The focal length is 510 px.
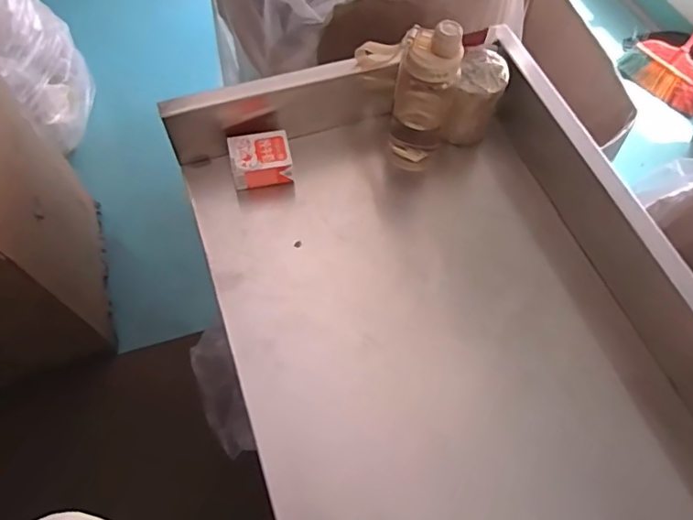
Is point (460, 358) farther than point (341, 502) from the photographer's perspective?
Yes

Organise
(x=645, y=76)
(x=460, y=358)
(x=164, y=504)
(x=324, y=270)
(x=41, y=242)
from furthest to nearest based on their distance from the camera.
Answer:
(x=645, y=76), (x=41, y=242), (x=164, y=504), (x=324, y=270), (x=460, y=358)

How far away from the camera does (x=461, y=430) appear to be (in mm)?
615

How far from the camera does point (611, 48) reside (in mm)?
2277

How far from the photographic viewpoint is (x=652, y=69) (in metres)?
2.150

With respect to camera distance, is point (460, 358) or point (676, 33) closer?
point (460, 358)

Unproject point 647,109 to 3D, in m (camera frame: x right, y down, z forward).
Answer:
(1.244, -0.622, 2.085)

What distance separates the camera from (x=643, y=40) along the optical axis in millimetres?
2259

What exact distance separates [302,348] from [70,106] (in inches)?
66.45

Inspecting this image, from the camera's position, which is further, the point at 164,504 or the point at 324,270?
the point at 164,504

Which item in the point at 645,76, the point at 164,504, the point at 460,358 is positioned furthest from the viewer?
the point at 645,76

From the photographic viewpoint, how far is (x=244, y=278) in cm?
69.3

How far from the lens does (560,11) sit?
138.4 cm

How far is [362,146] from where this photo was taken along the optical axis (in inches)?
37.35

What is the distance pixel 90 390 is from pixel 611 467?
56.03 inches

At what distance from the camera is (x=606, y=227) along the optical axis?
68.1 centimetres

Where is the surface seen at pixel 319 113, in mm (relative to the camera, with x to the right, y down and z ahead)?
(-41, -227, 797)

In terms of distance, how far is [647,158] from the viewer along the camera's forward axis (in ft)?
6.685

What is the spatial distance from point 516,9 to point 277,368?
79.0cm

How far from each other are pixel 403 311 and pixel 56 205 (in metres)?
0.993

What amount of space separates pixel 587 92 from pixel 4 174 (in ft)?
4.424

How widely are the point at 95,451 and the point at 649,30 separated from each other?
268.9cm

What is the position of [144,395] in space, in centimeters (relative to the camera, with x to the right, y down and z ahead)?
(-45.4, 30.5, 116.1)
